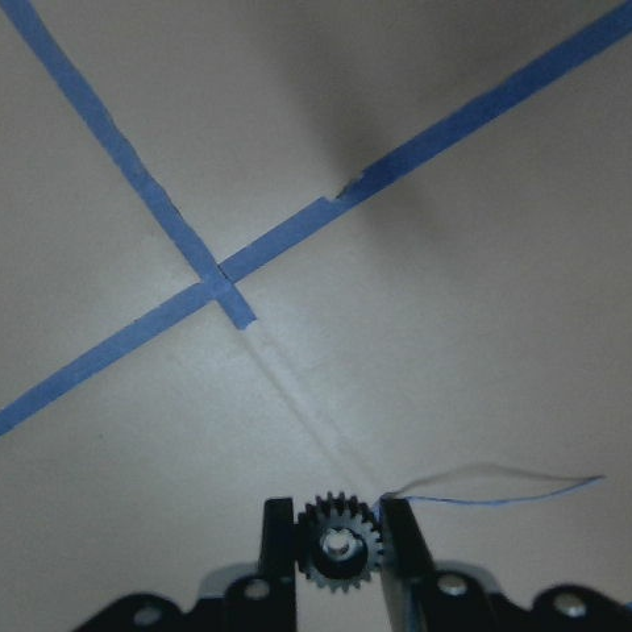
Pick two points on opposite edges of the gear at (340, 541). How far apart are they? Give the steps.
True span ≈ 2.2 cm
Opposite edges: (340, 494), (340, 587)
Span in the image = 587 - 494 = 93 px
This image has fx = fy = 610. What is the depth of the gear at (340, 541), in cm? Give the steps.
Depth = focal length · true span / span in the image = 610 · 2.2 / 93 = 14.4 cm
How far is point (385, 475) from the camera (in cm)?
27.4
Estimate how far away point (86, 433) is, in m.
0.28
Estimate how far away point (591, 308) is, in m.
0.24
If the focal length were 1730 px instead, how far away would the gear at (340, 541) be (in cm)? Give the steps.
Depth = focal length · true span / span in the image = 1730 · 2.2 / 93 = 40.9 cm
